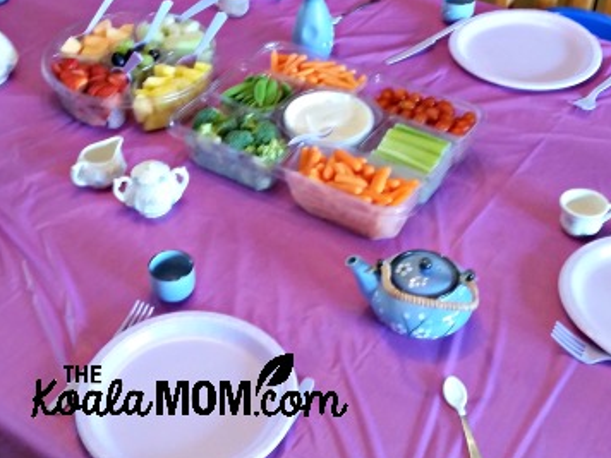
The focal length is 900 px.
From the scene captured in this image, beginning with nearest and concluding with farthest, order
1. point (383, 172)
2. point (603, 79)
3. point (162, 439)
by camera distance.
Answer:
point (162, 439) → point (383, 172) → point (603, 79)

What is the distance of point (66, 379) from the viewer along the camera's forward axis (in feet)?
3.24

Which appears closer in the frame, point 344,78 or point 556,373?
point 556,373

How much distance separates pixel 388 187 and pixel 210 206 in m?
0.24

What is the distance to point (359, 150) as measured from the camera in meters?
1.23

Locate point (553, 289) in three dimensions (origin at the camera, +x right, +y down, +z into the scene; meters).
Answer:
(0.30, 0.07, 1.10)

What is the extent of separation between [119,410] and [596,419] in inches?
19.7

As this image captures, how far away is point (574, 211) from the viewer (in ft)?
3.76

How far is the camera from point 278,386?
0.98 m

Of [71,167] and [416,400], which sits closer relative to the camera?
[416,400]

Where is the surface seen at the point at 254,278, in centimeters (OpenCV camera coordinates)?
(-6, 6, 111)

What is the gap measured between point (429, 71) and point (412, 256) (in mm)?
515

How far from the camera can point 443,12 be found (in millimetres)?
1554

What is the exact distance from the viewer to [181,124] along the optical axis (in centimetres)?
126

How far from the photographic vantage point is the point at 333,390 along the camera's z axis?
3.22 ft

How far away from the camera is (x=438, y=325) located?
101 cm

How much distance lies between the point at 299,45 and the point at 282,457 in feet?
2.43

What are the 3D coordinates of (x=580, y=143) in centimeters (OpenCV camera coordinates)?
(40, -12, 130)

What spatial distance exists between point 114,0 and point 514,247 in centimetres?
87

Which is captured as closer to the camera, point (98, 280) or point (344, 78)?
point (98, 280)

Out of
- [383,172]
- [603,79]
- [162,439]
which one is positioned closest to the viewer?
[162,439]

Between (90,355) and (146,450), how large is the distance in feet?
0.48

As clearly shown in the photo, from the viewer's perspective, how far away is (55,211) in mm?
1191
